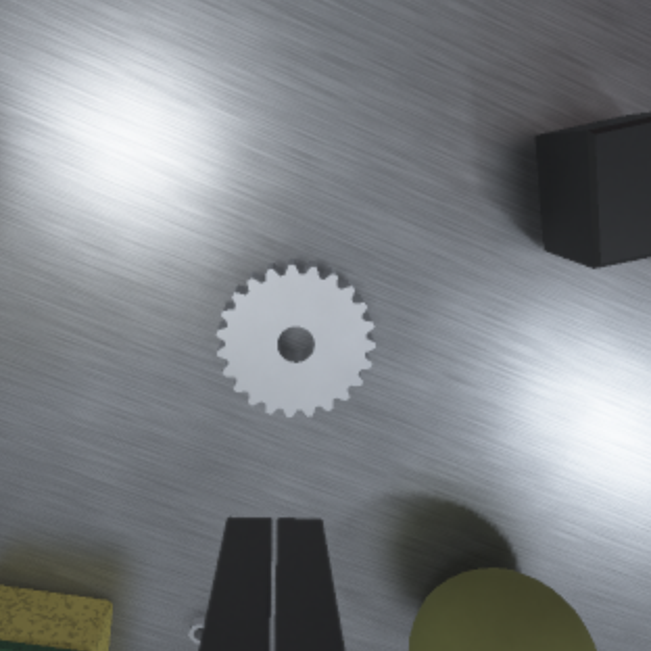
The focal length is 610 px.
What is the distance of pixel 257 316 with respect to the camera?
20.2 centimetres

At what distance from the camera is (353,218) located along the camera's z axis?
209 mm

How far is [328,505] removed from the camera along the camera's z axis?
23.7cm

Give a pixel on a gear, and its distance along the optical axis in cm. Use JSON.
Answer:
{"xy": [295, 368], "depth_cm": 20.8}

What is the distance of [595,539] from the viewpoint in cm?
24.8

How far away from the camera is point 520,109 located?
20.4 cm

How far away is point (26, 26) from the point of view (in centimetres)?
18.7

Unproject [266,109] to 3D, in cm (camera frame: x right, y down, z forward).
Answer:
(-2.0, -6.8, 19.8)

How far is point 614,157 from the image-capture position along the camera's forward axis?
17.1 centimetres

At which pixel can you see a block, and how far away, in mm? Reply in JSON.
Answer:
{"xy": [620, 186], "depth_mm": 173}

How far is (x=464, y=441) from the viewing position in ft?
0.77
